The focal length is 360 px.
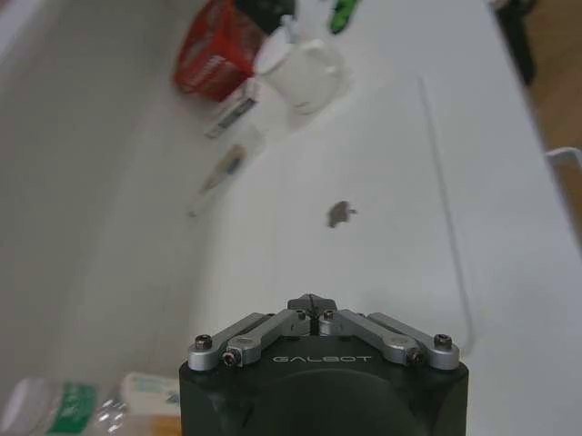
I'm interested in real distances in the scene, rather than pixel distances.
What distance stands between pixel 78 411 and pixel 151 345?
282 millimetres

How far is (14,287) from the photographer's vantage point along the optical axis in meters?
0.47

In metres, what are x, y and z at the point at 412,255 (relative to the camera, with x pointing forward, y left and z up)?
(0.310, -0.104, -0.029)

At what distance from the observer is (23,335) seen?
0.46 metres

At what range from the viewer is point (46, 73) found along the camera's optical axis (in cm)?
58.9

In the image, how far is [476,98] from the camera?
1.112 feet

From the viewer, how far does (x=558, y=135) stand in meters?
0.98

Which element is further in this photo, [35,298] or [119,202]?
[119,202]

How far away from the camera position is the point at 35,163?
21.12 inches

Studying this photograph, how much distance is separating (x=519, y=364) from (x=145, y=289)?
0.54 metres

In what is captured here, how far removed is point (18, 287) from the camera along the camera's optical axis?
475 mm

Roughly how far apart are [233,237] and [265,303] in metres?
0.16

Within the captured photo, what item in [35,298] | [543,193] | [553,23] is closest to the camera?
[543,193]

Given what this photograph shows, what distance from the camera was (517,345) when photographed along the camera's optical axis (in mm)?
236

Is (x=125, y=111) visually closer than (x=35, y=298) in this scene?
No

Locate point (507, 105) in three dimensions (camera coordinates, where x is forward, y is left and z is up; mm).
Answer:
(313, -190, 103)

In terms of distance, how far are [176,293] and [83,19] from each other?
21.61 inches

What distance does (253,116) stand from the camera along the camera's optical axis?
0.68m

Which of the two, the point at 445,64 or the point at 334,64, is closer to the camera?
the point at 445,64

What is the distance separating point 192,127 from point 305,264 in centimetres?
52.6

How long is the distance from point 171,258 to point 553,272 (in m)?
0.57

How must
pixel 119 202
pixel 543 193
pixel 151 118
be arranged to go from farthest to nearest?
pixel 151 118 → pixel 119 202 → pixel 543 193

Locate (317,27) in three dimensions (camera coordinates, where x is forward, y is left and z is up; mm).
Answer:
(638, -45, 350)
